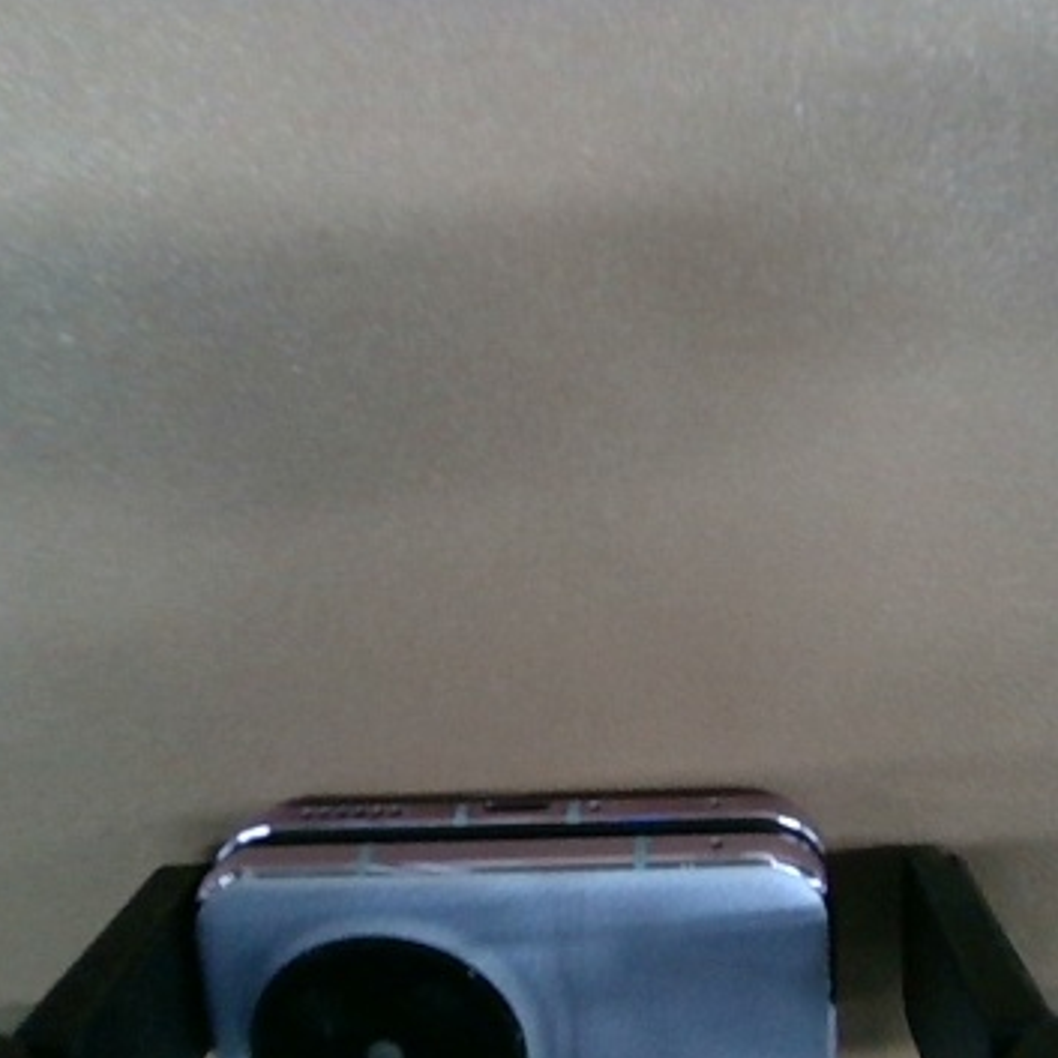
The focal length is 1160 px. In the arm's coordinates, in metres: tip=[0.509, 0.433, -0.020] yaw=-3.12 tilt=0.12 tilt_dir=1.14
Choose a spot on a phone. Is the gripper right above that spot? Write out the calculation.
Phone: at (517, 1005)
Going straight down, the gripper lands at: (563, 879)
Error right in the picture ≈ -0.002 m
Error up in the picture ≈ 0.007 m, ignoring height (the point only appears below the landing spot because of the viewpoint)
Picture right, in the arm's axes = (cos(yaw), sin(yaw)) = (cos(-3.12), sin(-3.12)) = (-1.000, -0.022)
Picture up, in the arm's axes = (-sin(yaw), cos(yaw)) = (0.022, -1.000)
Move = error right · picture right + error up · picture up = -0.002 · (-1.000, -0.022) + 0.007 · (0.022, -1.000) = (0.002, -0.007) m
Goal = tip + move = (0.509, 0.433) + (0.002, -0.007) = (0.511, 0.426) m
Length of the move = √(0.002² + (-0.007)²) = 0.007 m
Lined up (within 0.02 m)? 0.007 < 0.02, so yes
